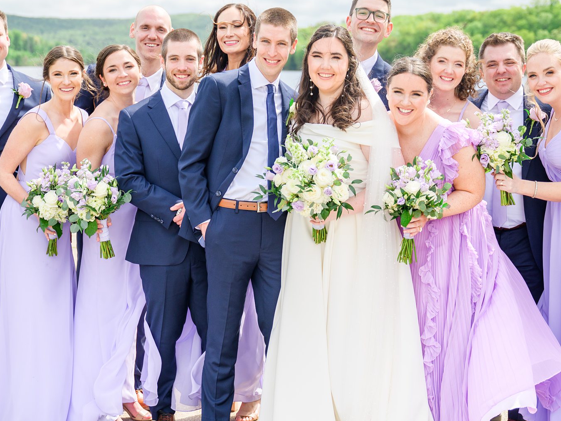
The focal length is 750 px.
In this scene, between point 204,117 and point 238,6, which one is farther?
point 238,6

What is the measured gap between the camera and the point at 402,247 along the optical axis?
13.1 ft

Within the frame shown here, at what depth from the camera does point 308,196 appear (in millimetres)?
3677

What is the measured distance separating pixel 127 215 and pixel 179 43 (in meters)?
1.14

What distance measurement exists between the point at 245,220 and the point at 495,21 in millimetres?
33665

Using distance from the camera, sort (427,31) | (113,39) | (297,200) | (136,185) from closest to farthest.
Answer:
(297,200) → (136,185) → (113,39) → (427,31)

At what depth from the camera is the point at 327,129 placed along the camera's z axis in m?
4.03

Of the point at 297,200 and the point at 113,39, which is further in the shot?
the point at 113,39

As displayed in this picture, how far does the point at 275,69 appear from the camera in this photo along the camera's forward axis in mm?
4183

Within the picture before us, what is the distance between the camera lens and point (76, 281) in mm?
4994

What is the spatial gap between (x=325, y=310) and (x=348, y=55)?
1.39 m

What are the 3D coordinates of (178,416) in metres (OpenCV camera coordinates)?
(-0.69, 1.40, 5.12)

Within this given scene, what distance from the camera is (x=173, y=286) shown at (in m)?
4.51

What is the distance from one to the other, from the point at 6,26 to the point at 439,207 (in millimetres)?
3185

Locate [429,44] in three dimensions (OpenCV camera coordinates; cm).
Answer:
(93, -104, 464)

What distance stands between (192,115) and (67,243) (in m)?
1.24

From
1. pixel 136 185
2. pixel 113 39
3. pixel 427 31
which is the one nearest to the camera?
pixel 136 185

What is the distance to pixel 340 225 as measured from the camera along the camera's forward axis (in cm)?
409

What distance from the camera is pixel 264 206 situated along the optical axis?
4135 mm

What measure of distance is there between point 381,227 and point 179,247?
1.22m

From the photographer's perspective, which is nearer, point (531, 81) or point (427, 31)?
point (531, 81)

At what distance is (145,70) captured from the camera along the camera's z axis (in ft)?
19.0

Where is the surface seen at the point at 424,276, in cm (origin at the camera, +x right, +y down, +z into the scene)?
(81, 37, 418)
